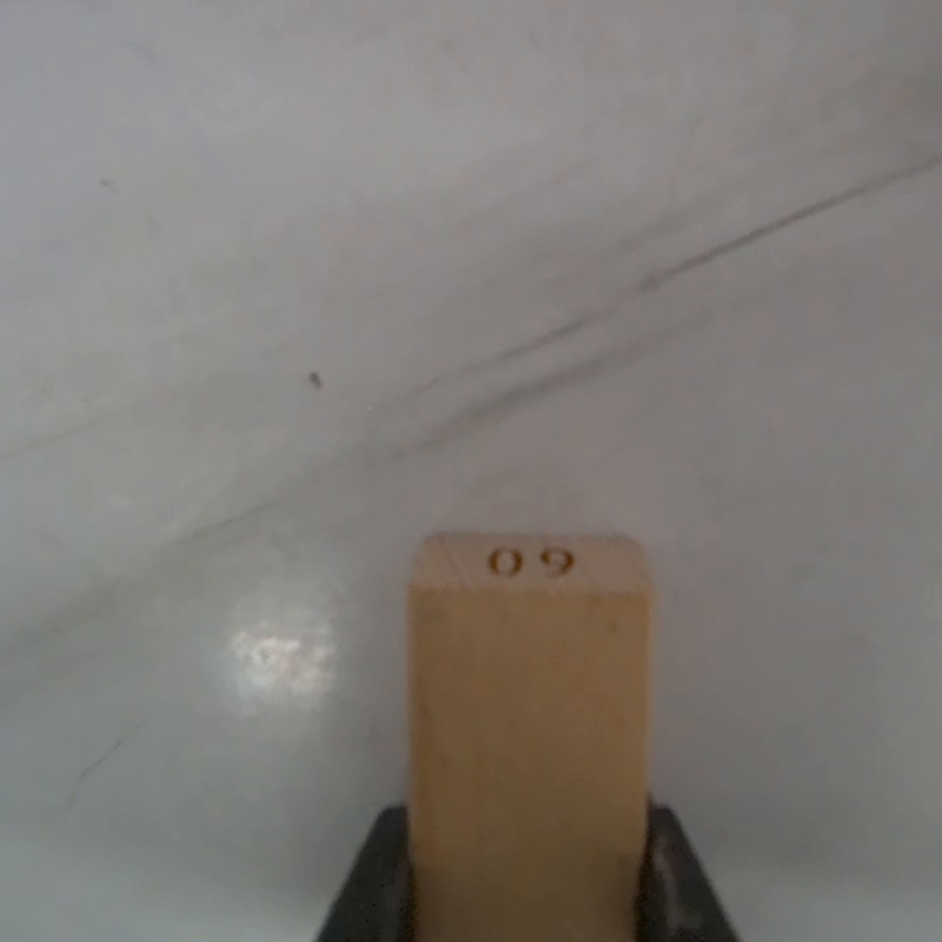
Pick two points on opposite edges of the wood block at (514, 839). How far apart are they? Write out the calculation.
Real size ~ 2.4 cm
Endpoints: (410, 839), (644, 839)
Size in pixels = 644 - 410 = 234 px
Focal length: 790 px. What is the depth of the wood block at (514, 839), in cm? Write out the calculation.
Distance = focal length * real size / size in pixels = 790 * 2.4 / 234 = 8.1 cm
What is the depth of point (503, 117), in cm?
8.3
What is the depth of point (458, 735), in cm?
7.9
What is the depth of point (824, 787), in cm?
9.6
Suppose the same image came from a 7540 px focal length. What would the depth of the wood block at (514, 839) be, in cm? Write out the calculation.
Distance = focal length * real size / size in pixels = 7540 * 2.4 / 234 = 77.3 cm
